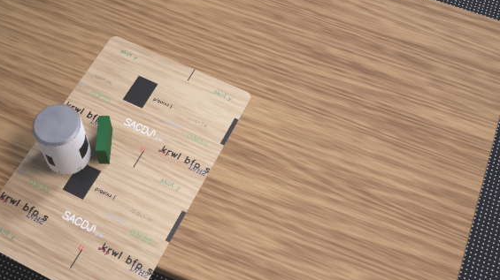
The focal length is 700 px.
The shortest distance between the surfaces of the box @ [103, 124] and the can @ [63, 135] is 0.014 m.
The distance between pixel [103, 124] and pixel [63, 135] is 0.094 m.
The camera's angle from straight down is 28 degrees.
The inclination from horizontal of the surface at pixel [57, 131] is 0 degrees.
